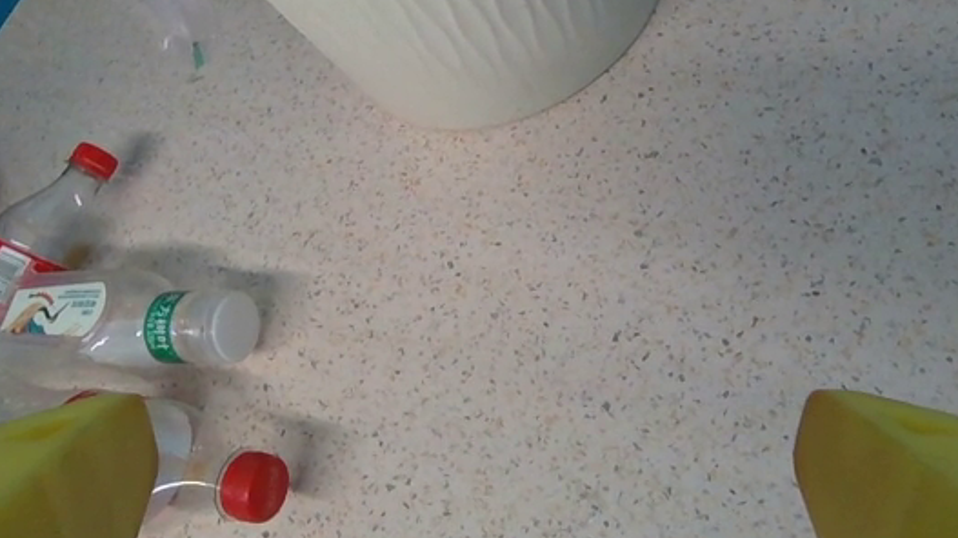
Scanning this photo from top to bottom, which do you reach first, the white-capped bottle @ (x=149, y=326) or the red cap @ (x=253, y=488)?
The white-capped bottle.
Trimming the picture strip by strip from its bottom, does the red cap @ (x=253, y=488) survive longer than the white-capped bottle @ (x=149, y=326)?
No.
